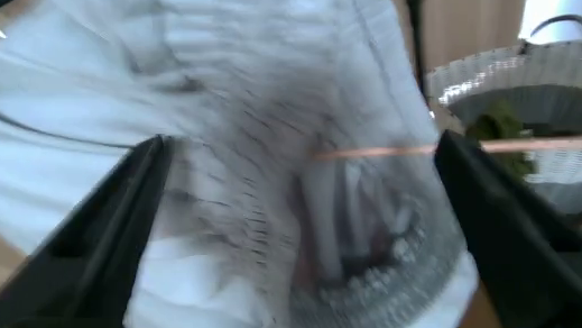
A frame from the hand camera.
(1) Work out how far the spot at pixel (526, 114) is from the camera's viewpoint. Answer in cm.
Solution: 98 centimetres.
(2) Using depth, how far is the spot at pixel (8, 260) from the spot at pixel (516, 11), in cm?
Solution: 161 centimetres.
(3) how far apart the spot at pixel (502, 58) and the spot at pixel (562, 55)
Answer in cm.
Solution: 12 centimetres.
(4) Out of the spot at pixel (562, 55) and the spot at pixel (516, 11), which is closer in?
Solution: The spot at pixel (562, 55).
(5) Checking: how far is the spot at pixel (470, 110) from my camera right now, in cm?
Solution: 95 centimetres.
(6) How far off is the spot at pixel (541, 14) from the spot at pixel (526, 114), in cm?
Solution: 42 centimetres.
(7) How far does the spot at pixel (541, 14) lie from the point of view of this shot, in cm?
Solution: 117 centimetres.
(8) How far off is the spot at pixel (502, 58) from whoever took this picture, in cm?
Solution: 92 centimetres.
